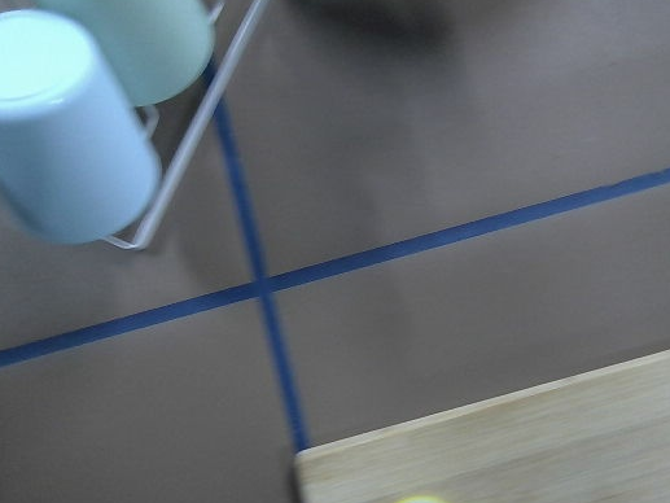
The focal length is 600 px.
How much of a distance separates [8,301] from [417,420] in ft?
0.904

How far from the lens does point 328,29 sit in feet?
1.358

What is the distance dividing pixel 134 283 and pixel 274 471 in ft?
0.497

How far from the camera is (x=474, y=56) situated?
1.341ft

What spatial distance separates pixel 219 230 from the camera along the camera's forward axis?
15.78 inches

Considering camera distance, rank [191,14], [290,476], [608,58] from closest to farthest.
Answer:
[191,14] < [290,476] < [608,58]

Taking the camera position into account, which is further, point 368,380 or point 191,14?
point 368,380

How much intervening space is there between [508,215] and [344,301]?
0.123 m

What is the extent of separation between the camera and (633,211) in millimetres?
393

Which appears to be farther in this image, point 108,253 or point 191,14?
point 108,253

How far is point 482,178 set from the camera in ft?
1.309

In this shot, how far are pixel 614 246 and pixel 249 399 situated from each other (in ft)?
0.852

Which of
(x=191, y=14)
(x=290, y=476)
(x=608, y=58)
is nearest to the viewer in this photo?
(x=191, y=14)

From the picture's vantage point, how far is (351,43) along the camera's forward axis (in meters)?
0.412

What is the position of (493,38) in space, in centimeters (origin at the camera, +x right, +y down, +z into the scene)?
(10.7, -14.5, 41.0)

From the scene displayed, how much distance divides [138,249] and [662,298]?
0.346m

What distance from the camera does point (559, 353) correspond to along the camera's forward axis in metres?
0.383

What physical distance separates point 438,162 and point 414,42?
0.277 feet

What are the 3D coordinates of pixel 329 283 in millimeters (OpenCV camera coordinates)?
(-3, 21, 394)

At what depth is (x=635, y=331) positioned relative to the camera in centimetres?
38.3

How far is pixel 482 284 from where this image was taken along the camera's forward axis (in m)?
0.390

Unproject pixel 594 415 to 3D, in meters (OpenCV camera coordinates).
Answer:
(0.160, 0.101, 0.360)
